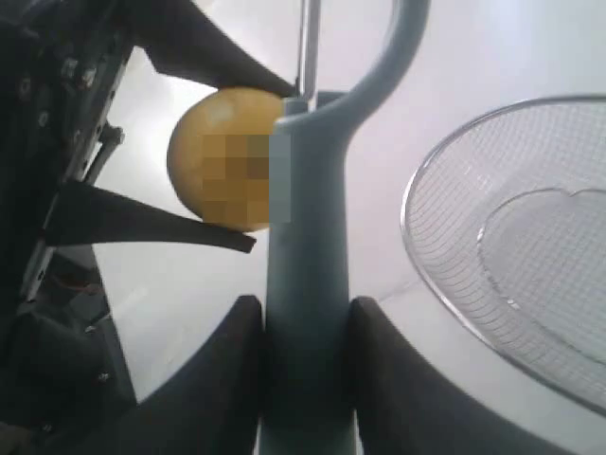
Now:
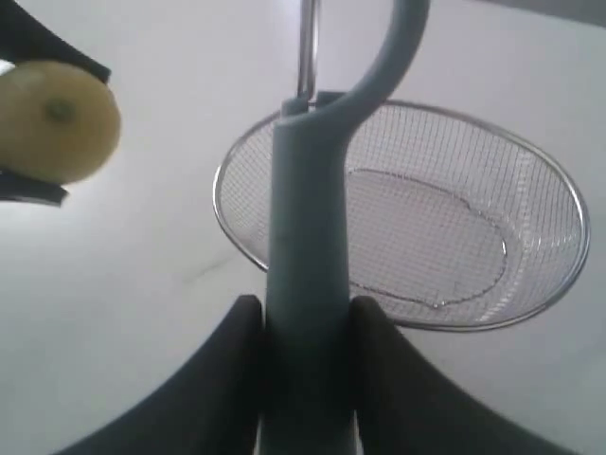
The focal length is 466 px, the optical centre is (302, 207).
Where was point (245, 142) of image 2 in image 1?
[442, 154]
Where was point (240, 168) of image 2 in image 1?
[433, 183]
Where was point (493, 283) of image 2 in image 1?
out of view
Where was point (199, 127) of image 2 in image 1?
[389, 130]
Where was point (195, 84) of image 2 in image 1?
hidden
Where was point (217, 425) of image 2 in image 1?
on the gripper
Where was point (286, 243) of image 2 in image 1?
moved
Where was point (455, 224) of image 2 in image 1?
out of view
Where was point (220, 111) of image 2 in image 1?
[413, 112]
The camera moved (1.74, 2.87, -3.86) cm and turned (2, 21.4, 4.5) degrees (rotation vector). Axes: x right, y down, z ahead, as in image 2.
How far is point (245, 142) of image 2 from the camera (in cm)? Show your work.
Same point in image 1: (442, 154)
Lens distortion: small
Corrected for the turn = (442, 154) rotated by (-2, -21.4, -4.5) degrees = (260, 169)
Parallax in y = 169 - 142 = 27 px
Pixels from centre = 169 - 207 = -38 px
Depth = (focal length · move down - pixels from centre · move ahead) / parallax = (466 · 2.87 - (-38) · (-3.86)) / 27 = (1337.42 - 146.68) / 27 = 1190.74 / 27 = 44.1 cm
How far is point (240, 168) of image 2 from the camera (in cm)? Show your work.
Same point in image 1: (433, 183)
Lens distortion: small
Corrected for the turn = (433, 183) rotated by (-2, -21.4, -4.5) degrees = (254, 197)
Parallax in y = 197 - 168 = 29 px
Pixels from centre = 197 - 207 = -10 px
Depth = (focal length · move down - pixels from centre · move ahead) / parallax = (466 · 2.87 - (-10) · (-3.86)) / 29 = (1337.42 - 38.6) / 29 = 1298.82 / 29 = 44.8 cm
